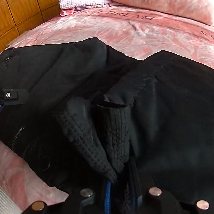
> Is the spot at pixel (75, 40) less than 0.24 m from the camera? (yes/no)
no
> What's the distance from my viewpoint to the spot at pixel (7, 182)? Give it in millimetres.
176 mm
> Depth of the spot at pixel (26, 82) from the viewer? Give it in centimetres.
25.4 cm
